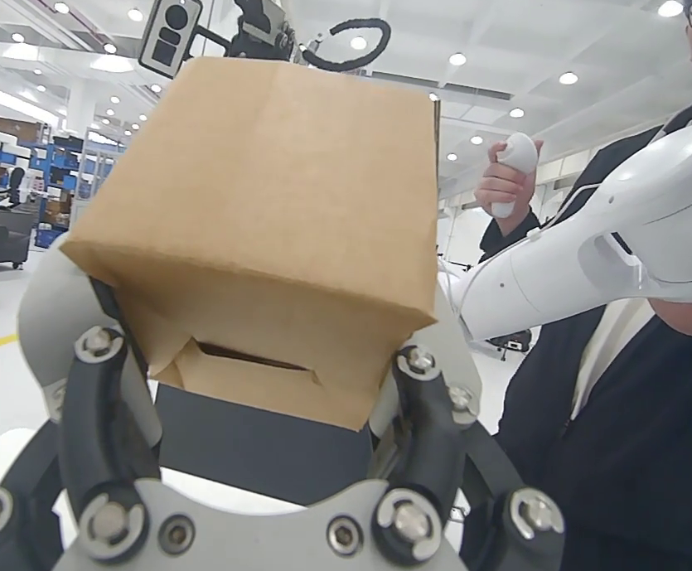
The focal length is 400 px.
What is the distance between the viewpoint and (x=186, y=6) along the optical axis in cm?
27.1

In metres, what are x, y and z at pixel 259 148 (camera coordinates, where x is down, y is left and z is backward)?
(-0.036, 0.022, -0.101)

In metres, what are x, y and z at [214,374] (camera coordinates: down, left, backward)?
(0.029, 0.042, -0.124)

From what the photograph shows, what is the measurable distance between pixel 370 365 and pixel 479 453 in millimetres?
30

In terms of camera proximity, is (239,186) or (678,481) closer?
(239,186)

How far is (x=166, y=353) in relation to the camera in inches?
4.42

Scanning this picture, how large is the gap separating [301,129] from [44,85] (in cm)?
763.6

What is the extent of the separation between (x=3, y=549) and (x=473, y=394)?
9.6 centimetres

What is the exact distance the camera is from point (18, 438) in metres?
0.601

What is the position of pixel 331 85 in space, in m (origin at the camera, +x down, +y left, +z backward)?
(-0.062, 0.004, -0.120)

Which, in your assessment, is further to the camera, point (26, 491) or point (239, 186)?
point (239, 186)

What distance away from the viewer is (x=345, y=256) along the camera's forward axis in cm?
8.9

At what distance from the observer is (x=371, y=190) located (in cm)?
10.1

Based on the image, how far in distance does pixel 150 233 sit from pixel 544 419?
0.755 m

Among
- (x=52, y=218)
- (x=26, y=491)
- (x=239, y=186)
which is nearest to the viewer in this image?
(x=26, y=491)

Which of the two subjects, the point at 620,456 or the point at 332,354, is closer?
the point at 332,354

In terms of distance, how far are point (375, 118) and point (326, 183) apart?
31mm

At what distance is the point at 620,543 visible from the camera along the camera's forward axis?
58.1cm

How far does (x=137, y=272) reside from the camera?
83mm

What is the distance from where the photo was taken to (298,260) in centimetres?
8.5

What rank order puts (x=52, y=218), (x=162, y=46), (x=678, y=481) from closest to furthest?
1. (x=162, y=46)
2. (x=678, y=481)
3. (x=52, y=218)

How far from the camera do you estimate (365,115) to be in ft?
0.378

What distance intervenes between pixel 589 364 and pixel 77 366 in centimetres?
73.5
